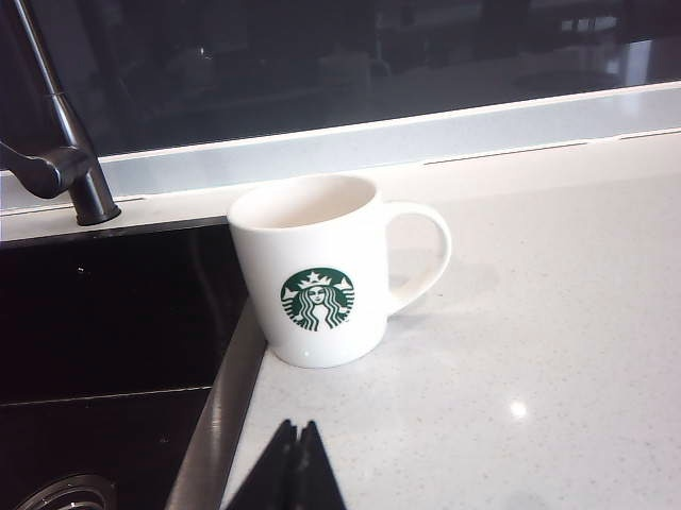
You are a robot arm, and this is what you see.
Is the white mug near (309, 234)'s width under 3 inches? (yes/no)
No.
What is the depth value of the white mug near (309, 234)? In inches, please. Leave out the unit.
9.2
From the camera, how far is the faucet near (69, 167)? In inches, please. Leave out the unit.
20.0
